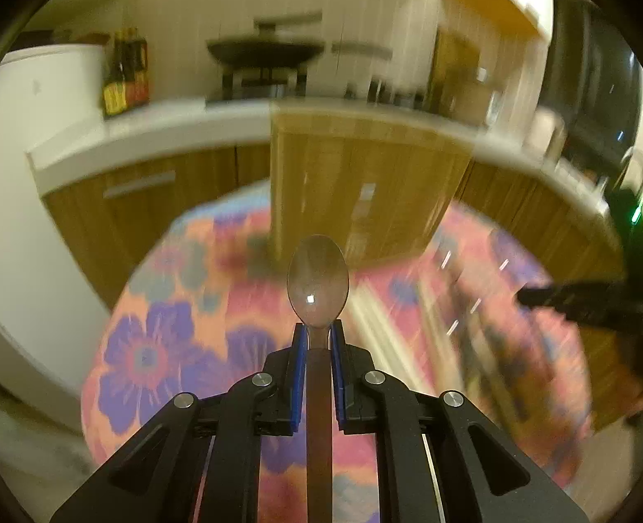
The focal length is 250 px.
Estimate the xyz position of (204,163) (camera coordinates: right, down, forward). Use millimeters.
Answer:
(-187, -158, 355)

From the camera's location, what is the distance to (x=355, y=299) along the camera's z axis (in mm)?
230

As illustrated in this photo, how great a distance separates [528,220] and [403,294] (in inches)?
37.93

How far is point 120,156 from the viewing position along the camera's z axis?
0.27 m

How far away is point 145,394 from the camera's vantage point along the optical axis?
0.447ft

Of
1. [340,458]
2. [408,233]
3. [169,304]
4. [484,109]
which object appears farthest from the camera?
[484,109]

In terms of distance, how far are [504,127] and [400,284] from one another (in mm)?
1431

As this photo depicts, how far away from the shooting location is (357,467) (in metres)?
0.13

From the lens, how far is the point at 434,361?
0.20 m

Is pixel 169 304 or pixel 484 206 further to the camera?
pixel 484 206

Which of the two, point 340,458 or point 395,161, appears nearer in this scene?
point 340,458

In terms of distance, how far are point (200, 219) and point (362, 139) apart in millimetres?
224

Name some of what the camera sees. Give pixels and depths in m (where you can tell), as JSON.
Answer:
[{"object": "white counter", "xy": [134, 131], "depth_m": 0.264}, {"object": "clear plastic spoon", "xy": [318, 281]}, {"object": "pan", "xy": [266, 53], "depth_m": 0.412}, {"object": "tan slatted utensil basket", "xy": [361, 180], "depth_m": 0.179}, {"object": "flowered tablecloth", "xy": [163, 349], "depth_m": 0.167}]

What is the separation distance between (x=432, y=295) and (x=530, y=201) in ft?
3.07

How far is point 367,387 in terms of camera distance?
0.07m

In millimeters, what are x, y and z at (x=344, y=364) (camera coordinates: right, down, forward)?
(9, 39, 89)

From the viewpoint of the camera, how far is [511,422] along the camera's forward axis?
0.15 m

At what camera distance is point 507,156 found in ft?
1.86
